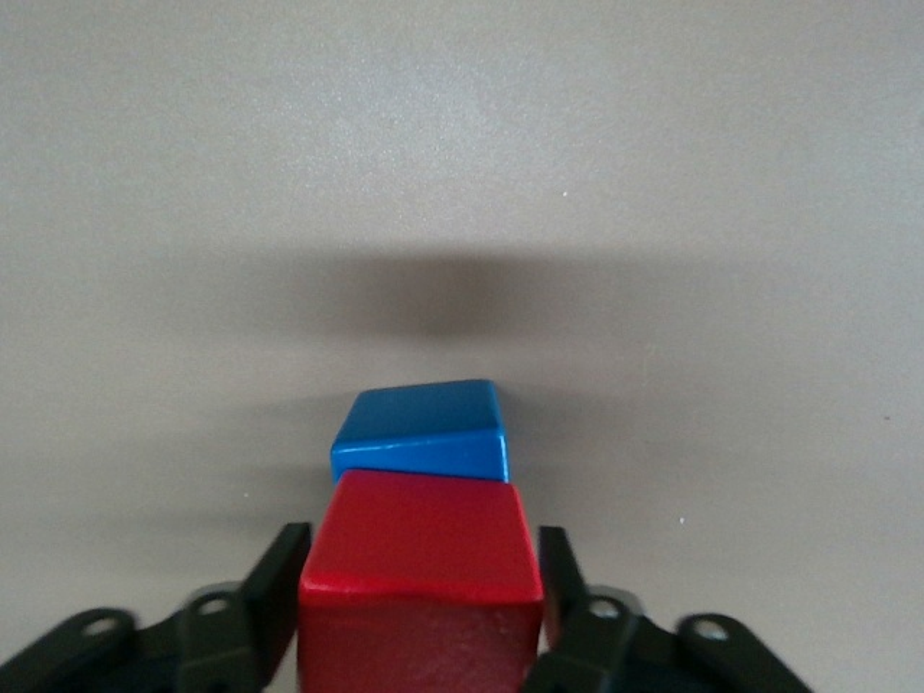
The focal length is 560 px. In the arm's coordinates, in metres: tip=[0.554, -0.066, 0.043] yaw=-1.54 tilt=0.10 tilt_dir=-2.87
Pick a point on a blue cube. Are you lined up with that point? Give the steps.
Blue cube: pixel (426, 435)
Spot straight below the gripper: (429, 552)
Error right in the picture: about 0.000 m
Error up in the picture: about 0.036 m
Picture right, in the arm's axes = (cos(yaw), sin(yaw)) = (cos(-1.54), sin(-1.54)) = (0.031, -1.000)
Picture up, in the arm's axes = (-sin(yaw), cos(yaw)) = (1.000, 0.031)
Move = error right * picture right + error up * picture up = 0.000 * (0.031, -1.000) + 0.036 * (1.000, 0.031) = (0.036, 0.001) m
Target = tip + move = (0.554, -0.066) + (0.036, 0.001) = (0.590, -0.065) m
Length of the move = sqrt(0.036^2 + 0.001^2) = 0.036 m
Lined up (within 0.02 m)? 0.036 >= 0.02, so no
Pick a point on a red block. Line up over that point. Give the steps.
Red block: pixel (419, 572)
Spot straight below the gripper: (429, 552)
Error right in the picture: about 0.000 m
Error up in the picture: about 0.022 m (as if seen from straight overhead; perspective puts the point's pixel below the landing spot)
Picture right, in the arm's axes = (cos(yaw), sin(yaw)) = (cos(-1.54), sin(-1.54)) = (0.031, -1.000)
Picture up, in the arm's axes = (-sin(yaw), cos(yaw)) = (1.000, 0.031)
Move = error right * picture right + error up * picture up = 0.000 * (0.031, -1.000) + 0.022 * (1.000, 0.031) = (0.022, 0.001) m
Target = tip + move = (0.554, -0.066) + (0.022, 0.001) = (0.576, -0.065) m
Length of the move = sqrt(0.022^2 + 0.001^2) = 0.022 m
Lined up before moving (within 0.02 m)? 0.022 >= 0.02, so no
